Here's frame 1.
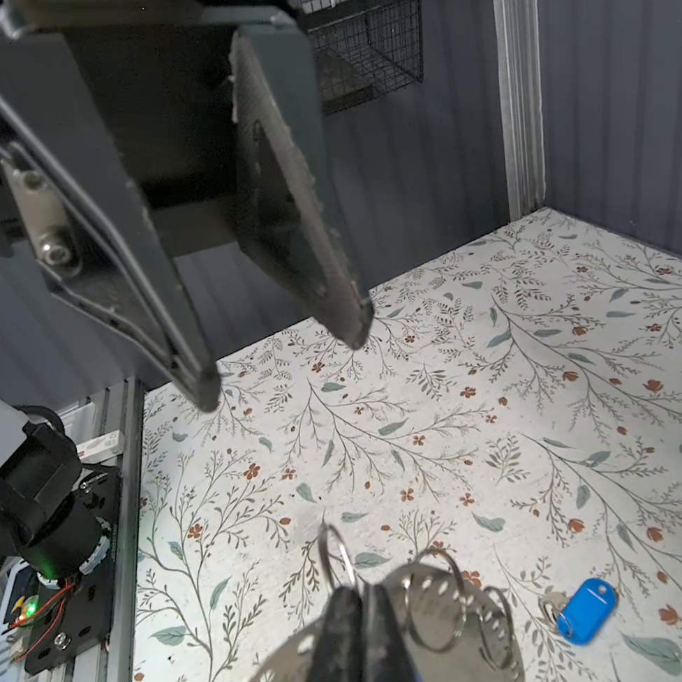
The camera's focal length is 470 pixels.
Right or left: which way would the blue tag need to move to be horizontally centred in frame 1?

left

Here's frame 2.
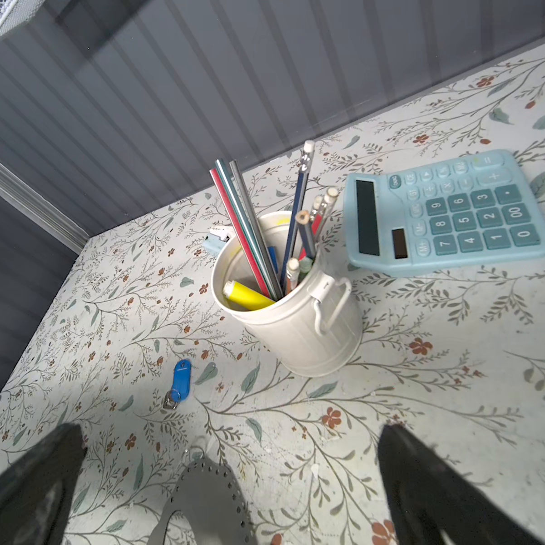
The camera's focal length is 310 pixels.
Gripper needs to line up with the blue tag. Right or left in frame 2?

left

